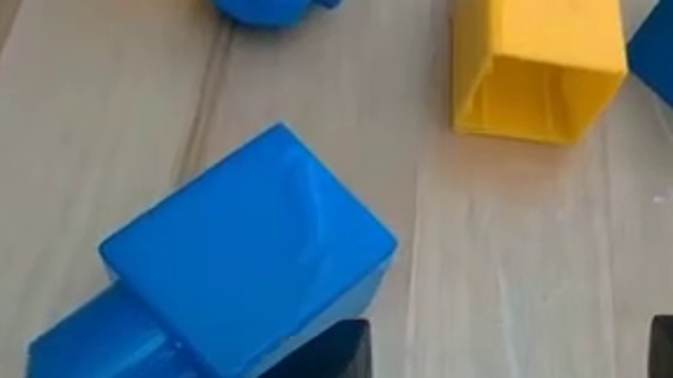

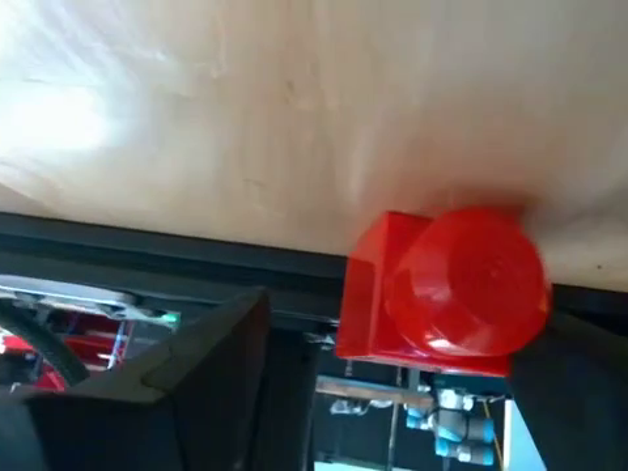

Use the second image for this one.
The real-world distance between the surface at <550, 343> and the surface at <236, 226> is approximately 0.08 meters.
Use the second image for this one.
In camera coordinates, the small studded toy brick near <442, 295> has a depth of 0.07 meters.
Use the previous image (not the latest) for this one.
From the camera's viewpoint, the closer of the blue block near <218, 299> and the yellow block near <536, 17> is the blue block.
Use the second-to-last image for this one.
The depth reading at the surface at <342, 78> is 0.18 meters.
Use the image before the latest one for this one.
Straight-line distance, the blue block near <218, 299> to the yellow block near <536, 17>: 0.09 meters.
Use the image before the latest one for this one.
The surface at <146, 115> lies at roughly 0.17 meters from the camera.
